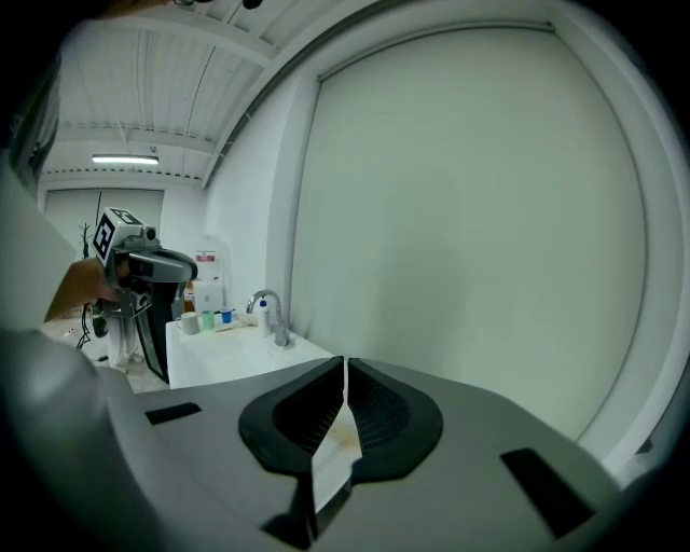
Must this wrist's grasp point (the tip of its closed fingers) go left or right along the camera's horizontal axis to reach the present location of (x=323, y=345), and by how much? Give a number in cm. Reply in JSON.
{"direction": "left", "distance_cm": 10.9}

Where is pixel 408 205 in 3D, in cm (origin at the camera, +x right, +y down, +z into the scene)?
(20.7, -24.6, 51.5)

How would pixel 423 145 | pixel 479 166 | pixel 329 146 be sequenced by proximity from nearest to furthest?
pixel 479 166 → pixel 423 145 → pixel 329 146

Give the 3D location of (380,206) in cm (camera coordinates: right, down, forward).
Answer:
(12.1, -26.4, 57.6)

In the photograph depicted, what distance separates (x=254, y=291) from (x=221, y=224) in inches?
48.62

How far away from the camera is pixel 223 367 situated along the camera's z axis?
458 mm

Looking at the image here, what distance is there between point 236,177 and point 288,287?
1265mm

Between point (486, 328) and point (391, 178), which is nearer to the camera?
point (486, 328)

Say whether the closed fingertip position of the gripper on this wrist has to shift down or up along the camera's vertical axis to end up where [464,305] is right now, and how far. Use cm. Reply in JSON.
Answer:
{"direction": "down", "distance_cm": 3.2}

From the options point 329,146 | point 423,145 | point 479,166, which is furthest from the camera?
point 329,146

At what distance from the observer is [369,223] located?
0.606 m

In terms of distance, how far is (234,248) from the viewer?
45.84 inches

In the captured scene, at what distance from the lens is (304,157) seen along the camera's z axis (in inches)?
33.08

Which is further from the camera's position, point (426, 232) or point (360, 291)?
point (360, 291)

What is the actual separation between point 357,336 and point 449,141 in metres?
0.808

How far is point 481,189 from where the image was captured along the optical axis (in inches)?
14.72

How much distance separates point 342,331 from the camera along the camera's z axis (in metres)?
0.696

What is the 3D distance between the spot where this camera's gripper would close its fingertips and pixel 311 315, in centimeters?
74.5

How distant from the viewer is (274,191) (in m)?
0.762

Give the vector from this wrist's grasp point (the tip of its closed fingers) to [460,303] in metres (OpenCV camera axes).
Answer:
(0.346, 0.026, 0.324)

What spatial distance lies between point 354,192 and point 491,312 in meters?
0.654

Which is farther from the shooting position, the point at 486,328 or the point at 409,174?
the point at 409,174

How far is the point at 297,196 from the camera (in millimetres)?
861

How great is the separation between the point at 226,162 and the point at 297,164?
5.941ft

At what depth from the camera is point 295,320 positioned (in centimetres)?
89.8

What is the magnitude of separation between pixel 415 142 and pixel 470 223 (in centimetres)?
36.1

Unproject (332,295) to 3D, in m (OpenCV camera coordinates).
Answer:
(-0.067, 0.085, 0.725)
